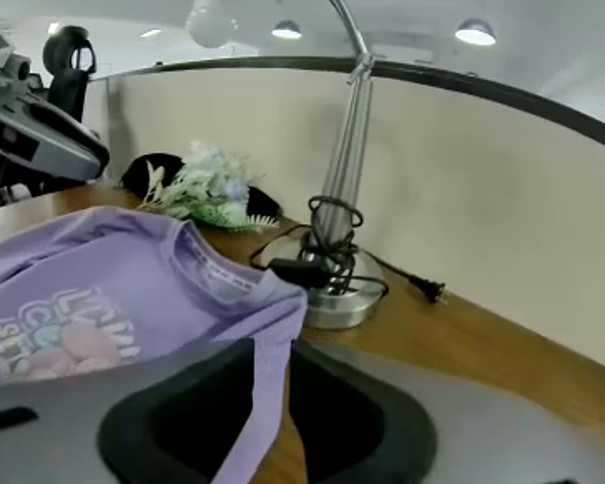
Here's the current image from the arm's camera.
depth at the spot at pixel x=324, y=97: 0.34 metres
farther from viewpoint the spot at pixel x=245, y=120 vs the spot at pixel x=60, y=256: The spot at pixel x=245, y=120
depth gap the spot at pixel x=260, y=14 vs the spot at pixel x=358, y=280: 3.21 metres
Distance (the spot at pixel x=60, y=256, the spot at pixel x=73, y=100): 0.75 metres
